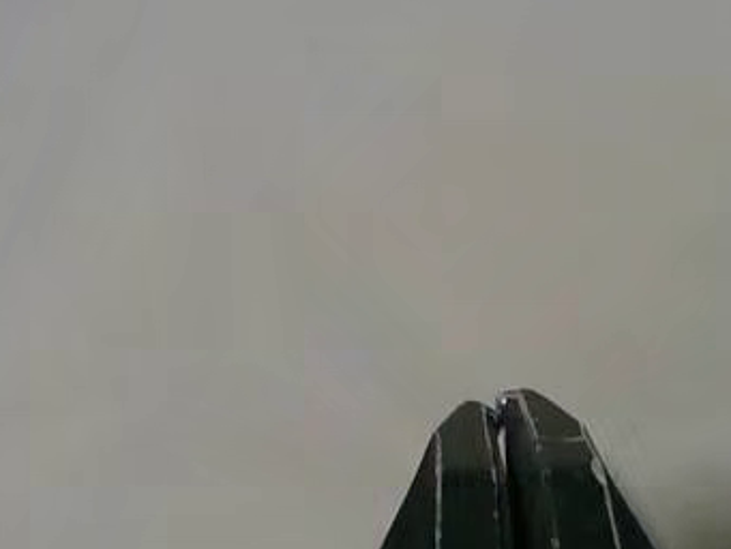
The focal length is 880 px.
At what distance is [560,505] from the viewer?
0.245 ft

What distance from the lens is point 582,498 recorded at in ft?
0.25

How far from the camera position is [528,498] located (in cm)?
7.9

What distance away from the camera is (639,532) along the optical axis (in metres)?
0.07

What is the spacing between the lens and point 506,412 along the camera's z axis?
0.10 meters
